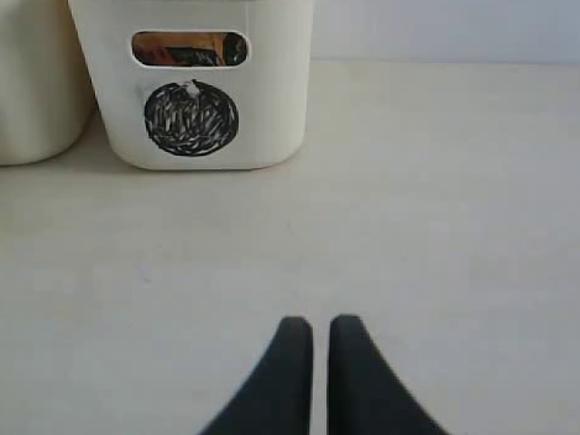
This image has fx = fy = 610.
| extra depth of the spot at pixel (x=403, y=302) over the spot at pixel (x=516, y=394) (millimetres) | 54 |
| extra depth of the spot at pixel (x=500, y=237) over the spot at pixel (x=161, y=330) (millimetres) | 61 |
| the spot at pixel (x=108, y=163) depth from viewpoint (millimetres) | 502 |
